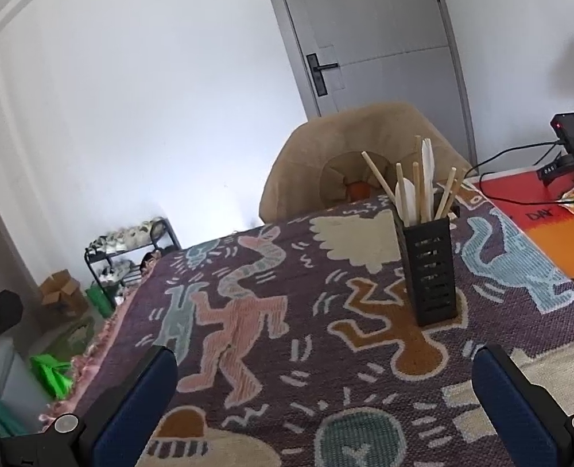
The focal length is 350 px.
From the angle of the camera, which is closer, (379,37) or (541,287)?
(541,287)

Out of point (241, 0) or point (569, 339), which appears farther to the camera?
point (241, 0)

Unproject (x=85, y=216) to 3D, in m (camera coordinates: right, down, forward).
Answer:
(-1.426, -0.132, 2.203)

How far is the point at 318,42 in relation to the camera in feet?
5.323

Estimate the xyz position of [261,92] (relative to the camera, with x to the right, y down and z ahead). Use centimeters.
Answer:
(-14.6, -74.6, 177.1)

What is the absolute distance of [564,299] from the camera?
0.288 metres

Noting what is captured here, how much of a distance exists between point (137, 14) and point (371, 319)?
205.1 cm

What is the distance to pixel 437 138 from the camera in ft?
2.434

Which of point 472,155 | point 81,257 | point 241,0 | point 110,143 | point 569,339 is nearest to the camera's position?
point 569,339

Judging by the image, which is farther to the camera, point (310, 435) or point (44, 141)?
point (44, 141)

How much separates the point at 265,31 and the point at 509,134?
128.8 centimetres

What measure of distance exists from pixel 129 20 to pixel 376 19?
1.369 metres

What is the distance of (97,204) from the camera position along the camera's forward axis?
2.156 metres

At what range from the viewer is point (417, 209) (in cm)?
31.0

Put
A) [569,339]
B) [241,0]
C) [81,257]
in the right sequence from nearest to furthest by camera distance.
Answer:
1. [569,339]
2. [241,0]
3. [81,257]

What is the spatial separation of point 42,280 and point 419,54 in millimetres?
3140

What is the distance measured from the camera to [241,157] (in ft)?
6.363

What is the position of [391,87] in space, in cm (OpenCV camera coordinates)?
(52.8, -77.3, 168.5)

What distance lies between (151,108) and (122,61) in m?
0.357

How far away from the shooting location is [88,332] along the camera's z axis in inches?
84.67

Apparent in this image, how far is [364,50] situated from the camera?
1.616 m

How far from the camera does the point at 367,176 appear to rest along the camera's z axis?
883mm

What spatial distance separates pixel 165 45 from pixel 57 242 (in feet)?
5.508
